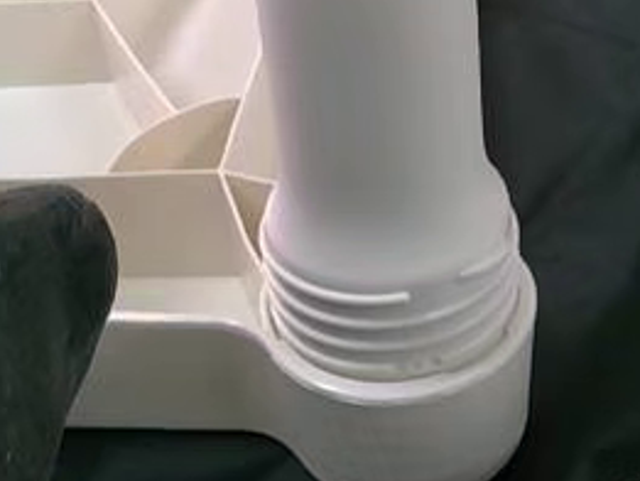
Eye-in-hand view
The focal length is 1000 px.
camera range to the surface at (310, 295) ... 19.1cm
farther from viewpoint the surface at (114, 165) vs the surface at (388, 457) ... The surface at (114, 165)
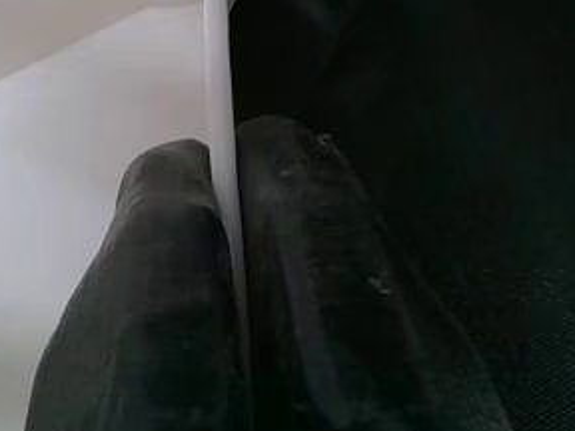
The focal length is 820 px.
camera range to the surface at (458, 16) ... 15.6cm
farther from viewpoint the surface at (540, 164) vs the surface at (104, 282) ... The surface at (540, 164)
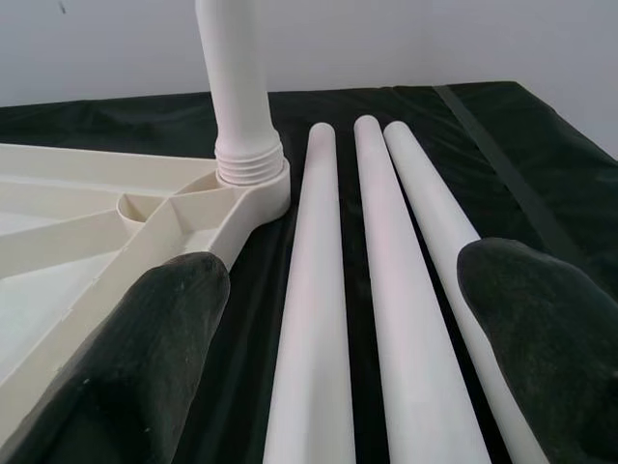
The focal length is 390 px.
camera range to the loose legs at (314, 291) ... 19.1cm
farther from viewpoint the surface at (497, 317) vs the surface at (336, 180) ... The surface at (336, 180)
